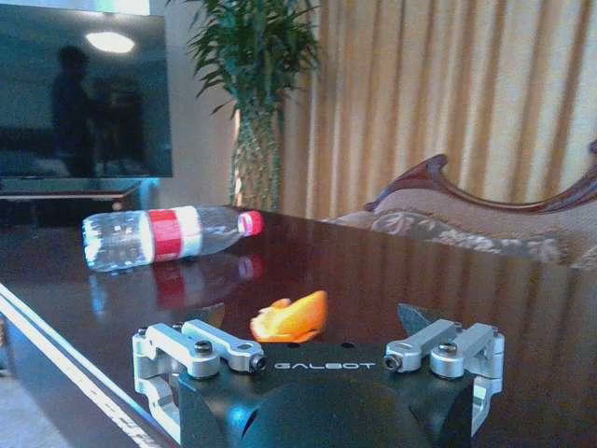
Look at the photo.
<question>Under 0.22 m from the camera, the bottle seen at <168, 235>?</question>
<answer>No</answer>
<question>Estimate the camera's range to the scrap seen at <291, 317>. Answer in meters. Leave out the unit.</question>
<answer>0.25</answer>
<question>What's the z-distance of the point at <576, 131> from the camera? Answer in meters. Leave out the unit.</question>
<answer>1.72</answer>
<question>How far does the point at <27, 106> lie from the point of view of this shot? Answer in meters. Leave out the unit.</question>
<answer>2.03</answer>
